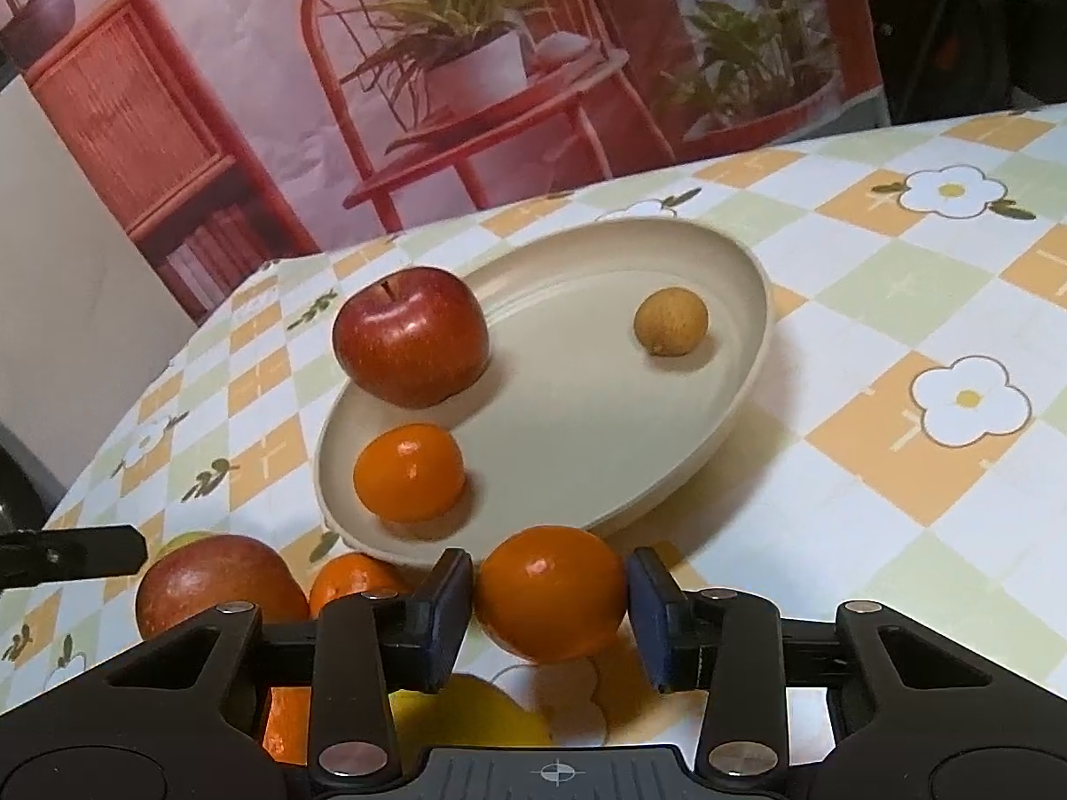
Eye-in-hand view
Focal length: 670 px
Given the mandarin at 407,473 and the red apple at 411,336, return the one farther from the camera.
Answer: The red apple.
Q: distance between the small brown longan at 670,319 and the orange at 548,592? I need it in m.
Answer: Approx. 0.141 metres.
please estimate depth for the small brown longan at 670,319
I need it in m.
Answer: Approx. 0.246 metres.
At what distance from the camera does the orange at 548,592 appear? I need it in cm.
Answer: Approx. 13.3 centimetres.
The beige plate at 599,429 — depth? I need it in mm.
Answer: Approx. 249 millimetres.
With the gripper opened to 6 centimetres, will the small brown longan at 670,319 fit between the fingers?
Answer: Yes.
